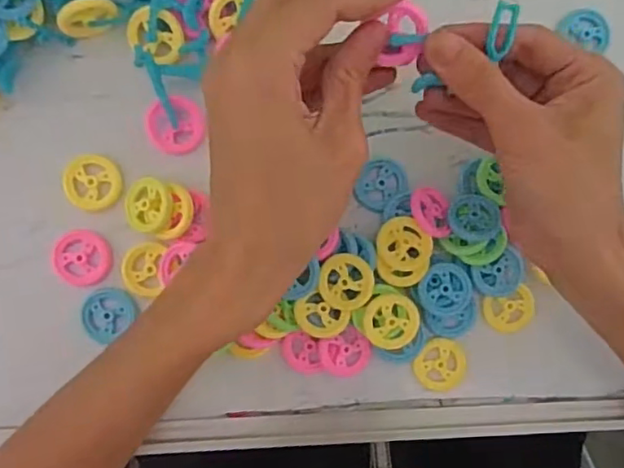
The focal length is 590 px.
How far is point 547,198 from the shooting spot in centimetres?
25.4

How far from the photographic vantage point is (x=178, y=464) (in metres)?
0.529

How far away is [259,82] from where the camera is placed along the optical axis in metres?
0.222

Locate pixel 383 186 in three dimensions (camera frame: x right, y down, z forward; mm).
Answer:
(40, -25, 330)

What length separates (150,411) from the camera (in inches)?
10.21

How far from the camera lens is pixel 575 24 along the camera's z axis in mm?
338

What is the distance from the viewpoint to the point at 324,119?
0.242 meters

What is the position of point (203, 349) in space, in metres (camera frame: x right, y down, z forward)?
(-0.044, 0.048, 0.245)

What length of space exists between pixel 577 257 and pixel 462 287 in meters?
0.074

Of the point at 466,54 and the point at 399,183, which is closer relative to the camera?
the point at 466,54

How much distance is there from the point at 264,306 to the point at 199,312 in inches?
1.04

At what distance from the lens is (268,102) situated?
0.223 metres

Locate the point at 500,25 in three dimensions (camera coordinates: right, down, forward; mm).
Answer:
(82, -89, 261)

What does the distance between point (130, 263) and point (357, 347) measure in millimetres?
130

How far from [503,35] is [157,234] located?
0.196 m

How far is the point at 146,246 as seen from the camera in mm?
325

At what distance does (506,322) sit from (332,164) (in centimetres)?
15.9

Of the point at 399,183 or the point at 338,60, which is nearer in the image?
the point at 338,60

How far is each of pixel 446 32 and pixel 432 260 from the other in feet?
0.389

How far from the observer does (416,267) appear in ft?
1.035
